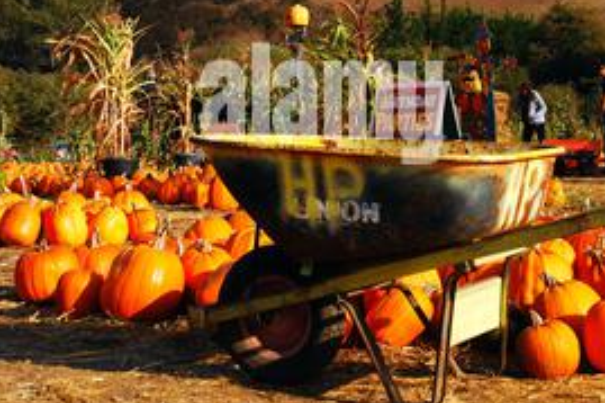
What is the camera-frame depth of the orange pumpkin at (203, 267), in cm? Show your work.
Edges: (185, 286), (230, 255)
True size across the view ≈ 25.4 cm
Size in pixels = √((230 − 185)² + (286 − 255)²) = 55 px
Focal length ≈ 1100 px
Depth = focal length × true size ÷ size in pixels = 1100 × 25.4 ÷ 55 = 508.0 cm
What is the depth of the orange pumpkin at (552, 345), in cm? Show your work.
Edges: (536, 311), (536, 379)
True size across the view ≈ 24.2 cm
Size in pixels = 379 − 311 = 68 px
Depth = focal length × true size ÷ size in pixels = 1100 × 24.2 ÷ 68 = 391.5 cm
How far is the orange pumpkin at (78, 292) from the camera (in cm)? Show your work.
Edges: (79, 266), (79, 318)
True size across the view ≈ 24.3 cm
Size in pixels = 318 − 266 = 52 px
Depth = focal length × true size ÷ size in pixels = 1100 × 24.3 ÷ 52 = 514.0 cm
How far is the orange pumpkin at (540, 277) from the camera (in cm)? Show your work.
Edges: (510, 303), (569, 262)
True size across the view ≈ 29.9 cm
Size in pixels = √((569 − 510)² + (303 − 262)²) = 72 px
Depth = focal length × true size ÷ size in pixels = 1100 × 29.9 ÷ 72 = 456.8 cm
